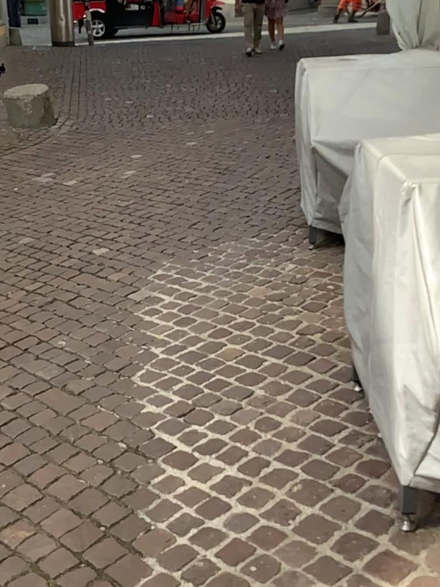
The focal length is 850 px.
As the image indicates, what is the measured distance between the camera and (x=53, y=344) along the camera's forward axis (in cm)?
371

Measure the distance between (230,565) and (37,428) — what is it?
1.06m

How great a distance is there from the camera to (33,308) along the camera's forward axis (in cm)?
414

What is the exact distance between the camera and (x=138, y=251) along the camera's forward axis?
15.6ft

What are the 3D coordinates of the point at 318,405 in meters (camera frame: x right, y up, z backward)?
(0.34, -0.39, -3.01)

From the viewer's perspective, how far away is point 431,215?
6.80ft

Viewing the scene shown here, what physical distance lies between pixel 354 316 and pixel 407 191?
2.29 feet

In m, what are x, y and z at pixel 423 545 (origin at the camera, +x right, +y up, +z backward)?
(0.53, -0.65, -2.26)

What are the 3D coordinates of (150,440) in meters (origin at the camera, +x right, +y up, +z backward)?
(-0.24, -0.50, -2.88)

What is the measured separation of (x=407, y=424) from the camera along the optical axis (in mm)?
2243

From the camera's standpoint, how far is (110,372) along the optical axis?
3398mm

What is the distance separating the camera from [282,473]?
2627mm

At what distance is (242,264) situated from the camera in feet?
14.5

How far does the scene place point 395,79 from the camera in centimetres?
445
